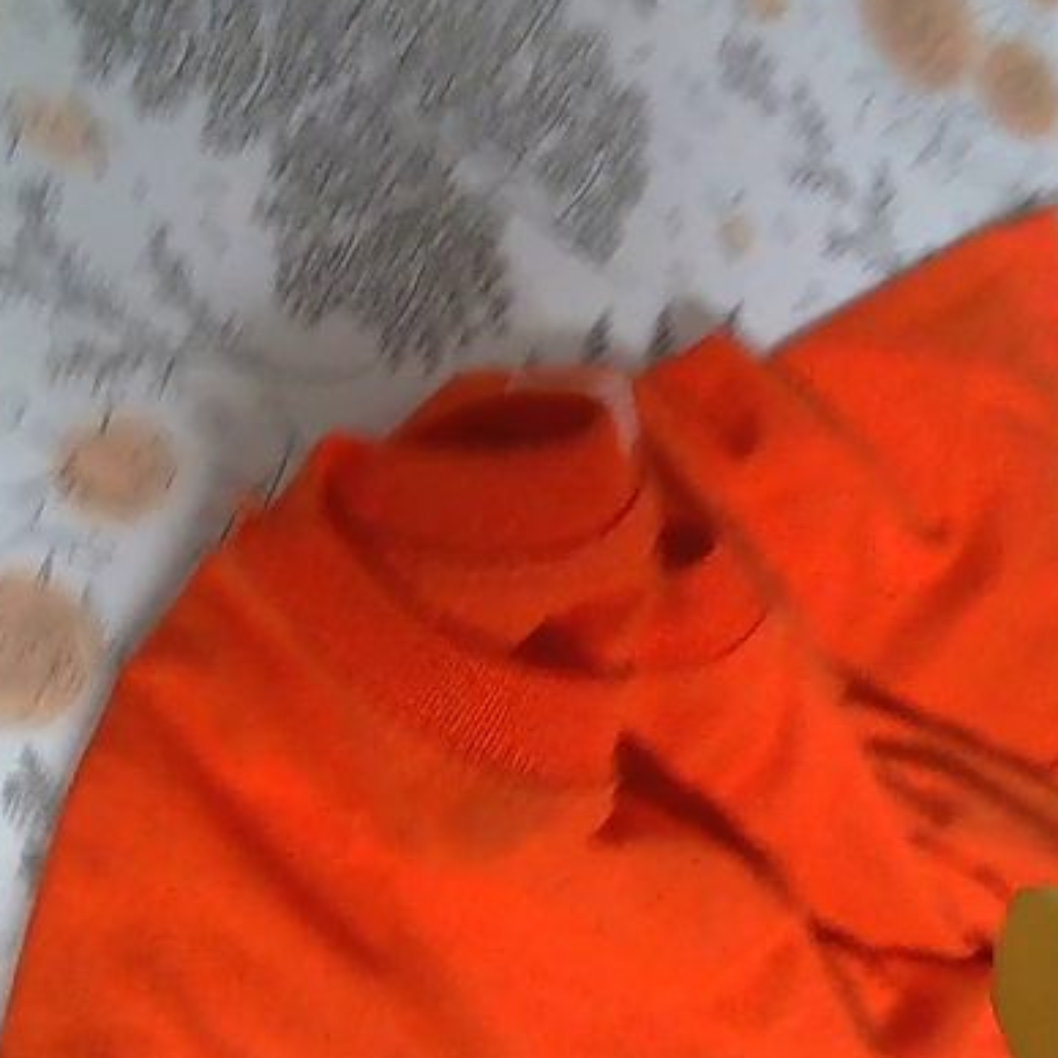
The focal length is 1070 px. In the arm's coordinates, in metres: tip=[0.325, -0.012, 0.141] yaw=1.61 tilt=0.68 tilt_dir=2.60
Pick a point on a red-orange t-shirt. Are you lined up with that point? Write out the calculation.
Red-orange t-shirt: at (557, 819)
Spot straight below the gripper: (216, 796)
Gap right in the picture ≈ 0.052 m
Gap up in the picture ≈ -0.003 m
Picture right, in the arm's axes = (cos(yaw), sin(yaw)) = (cos(1.61), sin(1.61)) = (-0.039, 0.999)
Picture up, in the arm's axes = (-sin(yaw), cos(yaw)) = (-0.999, -0.039)
Move = gap right × picture right + gap up × picture up = 0.052 × (-0.039, 0.999) + (-0.003) × (-0.999, -0.039) = (0.001, 0.052) m
Target = tip + move = (0.325, -0.012) + (0.001, 0.052) = (0.326, 0.040) m
Distance to move = √(0.001² + 0.052²) = 0.052 m
Lined up (within 0.02 m)? 0.052 ≥ 0.02, so no
